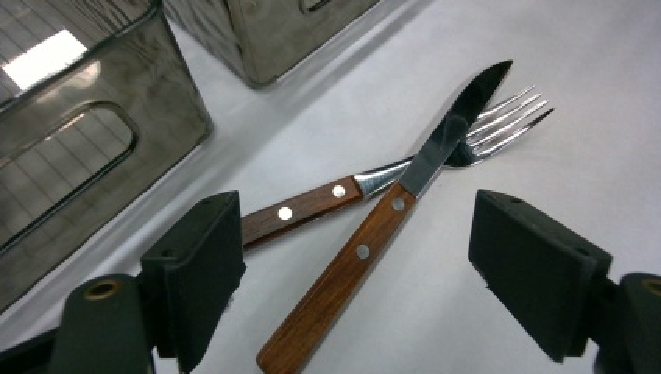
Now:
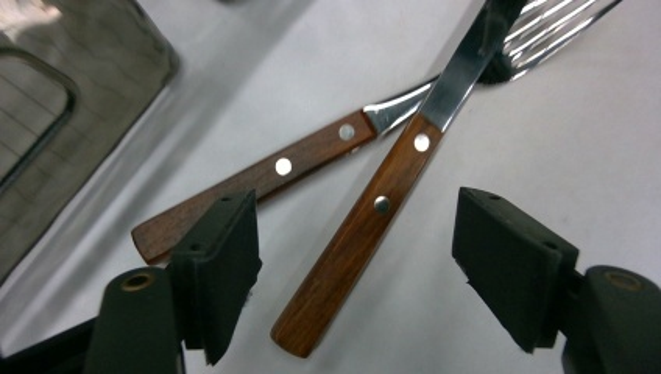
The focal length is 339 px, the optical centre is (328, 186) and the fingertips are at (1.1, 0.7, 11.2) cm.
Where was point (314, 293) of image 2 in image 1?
[298, 322]
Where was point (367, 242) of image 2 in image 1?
[348, 281]
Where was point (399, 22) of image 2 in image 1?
[386, 115]
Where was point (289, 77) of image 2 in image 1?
[297, 147]
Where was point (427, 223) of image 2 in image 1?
[402, 274]
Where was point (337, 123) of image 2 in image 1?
[332, 184]
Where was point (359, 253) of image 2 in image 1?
[341, 290]
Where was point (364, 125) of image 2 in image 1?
[353, 187]
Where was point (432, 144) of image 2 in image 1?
[407, 206]
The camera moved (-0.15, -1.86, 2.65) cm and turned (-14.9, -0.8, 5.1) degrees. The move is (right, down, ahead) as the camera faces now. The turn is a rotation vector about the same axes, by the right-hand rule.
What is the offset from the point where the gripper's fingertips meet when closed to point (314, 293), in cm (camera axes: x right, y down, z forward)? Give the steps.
Match in image 1: (298, 322)
Lens distortion: small
Corrected for the turn = (298, 322) rotated by (14.9, 0.8, -5.1) degrees = (312, 229)
Disparity in y = 229 - 293 = -64 px
Pixels from centre = 229 - 186 = 43 px
Depth = (focal length · move down - pixels from centre · move ahead) / disparity = (339 · (-1.86) - 43 · 2.65) / (-64) = (-630.54 - 113.95) / (-64) = -744.49 / (-64) = 11.6 cm
Right of the camera = (x - centre x) · depth / focal length = (314 - 328) · 11.6 / 339 = -0.5 cm
Down from the camera = (y - centre y) · depth / focal length = (293 - 186) · 11.6 / 339 = 3.7 cm
From the fingertips = (right, down, depth) - fingertips = (-0.5, 3.7, 11.6) - (1.1, 0.7, 11.2) = (-1.6, 3.0, 0.4) cm
Between the fingers? no
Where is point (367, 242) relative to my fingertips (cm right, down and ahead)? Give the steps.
Match in image 1: (348, 281)
Lens distortion: small
Corrected for the turn = (348, 281) rotated by (14.9, 0.8, -5.1) degrees = (356, 188)
Disparity in y = 188 - 242 = -54 px
Pixels from centre = 188 - 186 = 2 px
Depth = (focal length · move down - pixels from centre · move ahead) / disparity = (339 · (-1.86) - 2 · 2.65) / (-54) = (-630.54 - 5.3) / (-54) = -635.84 / (-54) = 11.8 cm
Right of the camera = (x - centre x) · depth / focal length = (367 - 328) · 11.8 / 339 = 1.4 cm
Down from the camera = (y - centre y) · depth / focal length = (242 - 186) · 11.8 / 339 = 1.9 cm
From the fingertips = (right, down, depth) - fingertips = (1.4, 1.9, 11.8) - (1.1, 0.7, 11.2) = (0.3, 1.2, 0.6) cm
Between the fingers? maybe
